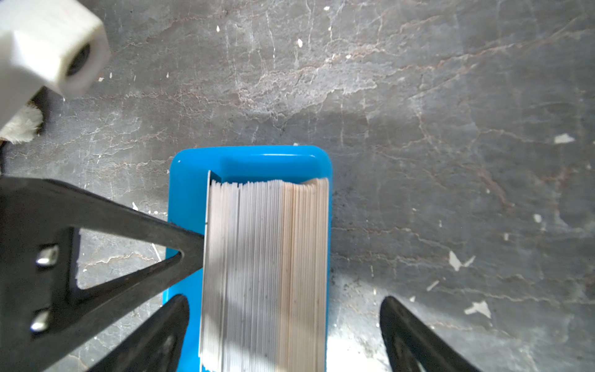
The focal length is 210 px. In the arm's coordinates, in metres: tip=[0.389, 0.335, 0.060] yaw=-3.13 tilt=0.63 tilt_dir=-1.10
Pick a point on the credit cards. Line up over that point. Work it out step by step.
Credit cards: at (263, 257)
Spot straight below the gripper: (282, 305)
Offset right in the image ≈ -0.008 m
Offset up in the image ≈ 0.020 m
Image right, in the arm's axes = (cos(yaw), sin(yaw)) = (cos(-3.13), sin(-3.13)) = (-1.000, -0.012)
Image up, in the arm's axes = (-sin(yaw), cos(yaw)) = (0.012, -1.000)
Move = offset right × image right + offset up × image up = -0.008 × (-1.000, -0.012) + 0.020 × (0.012, -1.000) = (0.008, -0.020) m
Goal = tip + move = (0.389, 0.335) + (0.008, -0.020) = (0.397, 0.315) m
Distance to move = √(0.008² + (-0.020)²) = 0.022 m
Lined up to begin with (within 0.02 m)? 0.022 ≥ 0.02, so no
